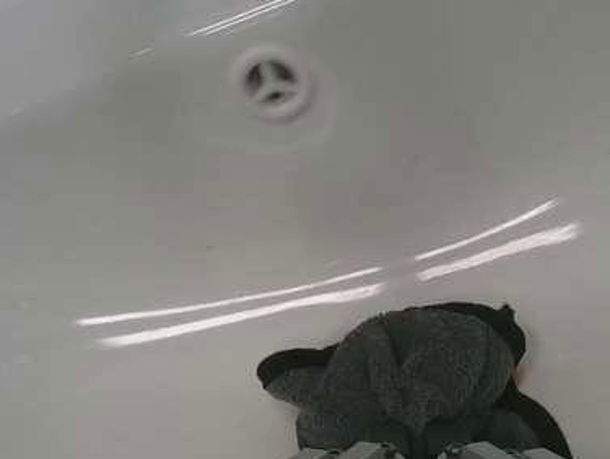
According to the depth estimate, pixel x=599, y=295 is 0.23 m from the camera.
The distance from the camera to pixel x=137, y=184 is 0.27 m.
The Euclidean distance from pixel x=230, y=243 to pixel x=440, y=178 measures 0.10 m.
